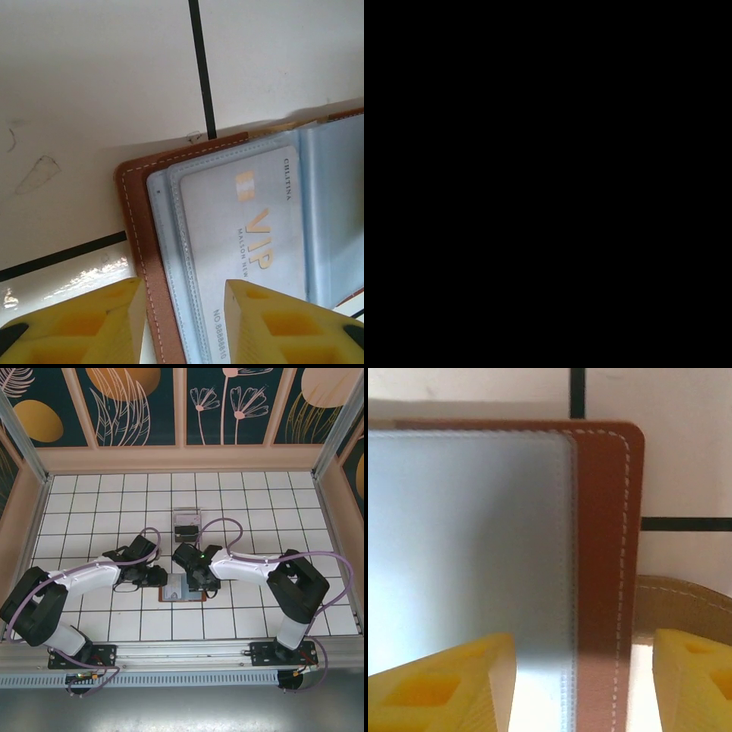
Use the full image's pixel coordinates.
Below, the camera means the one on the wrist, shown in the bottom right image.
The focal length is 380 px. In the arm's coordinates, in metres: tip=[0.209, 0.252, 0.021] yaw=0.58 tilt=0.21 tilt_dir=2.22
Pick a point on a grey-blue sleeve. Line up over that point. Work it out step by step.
Grey-blue sleeve: at (443, 540)
Going straight down, the gripper lands at: (583, 641)
Offset right in the picture ≈ -0.033 m
Offset up in the picture ≈ 0.029 m
Picture right, in the arm's axes = (cos(yaw), sin(yaw)) = (cos(0.58), sin(0.58)) = (0.836, 0.548)
Picture up, in the arm's axes = (-sin(yaw), cos(yaw)) = (-0.548, 0.836)
Move = offset right × picture right + offset up × picture up = -0.033 × (0.836, 0.548) + 0.029 × (-0.548, 0.836) = (-0.043, 0.006) m
New position = tip + move = (0.209, 0.252) + (-0.043, 0.006) = (0.166, 0.258) m
Length of the move = √((-0.043)² + 0.006²) = 0.043 m
Lined up before moving (within 0.02 m)? 0.043 ≥ 0.02, so no
